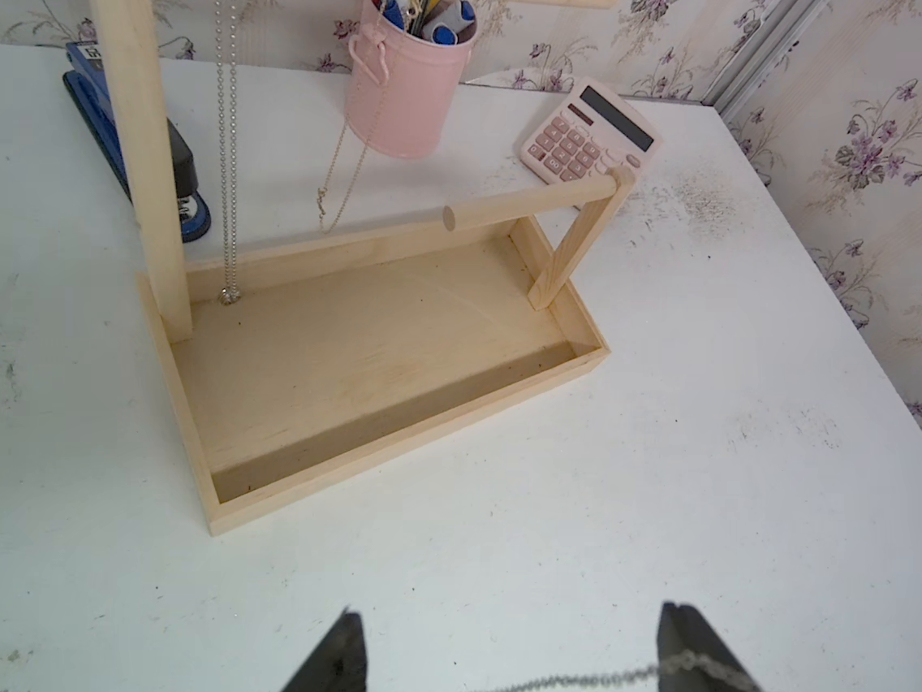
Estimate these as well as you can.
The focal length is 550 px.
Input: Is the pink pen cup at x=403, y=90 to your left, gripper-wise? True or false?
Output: True.
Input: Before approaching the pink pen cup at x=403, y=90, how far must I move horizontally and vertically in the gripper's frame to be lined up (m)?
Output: The gripper should go 0.098 meters left and 0.046 meters up.
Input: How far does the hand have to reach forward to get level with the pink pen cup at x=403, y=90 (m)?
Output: 0.422 meters in the pointing direction.
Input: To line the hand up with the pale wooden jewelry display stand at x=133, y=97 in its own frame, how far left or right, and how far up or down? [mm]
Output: Shift 144 millimeters left and 67 millimeters up.
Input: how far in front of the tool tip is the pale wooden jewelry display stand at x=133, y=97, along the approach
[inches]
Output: It's 6.1 inches.
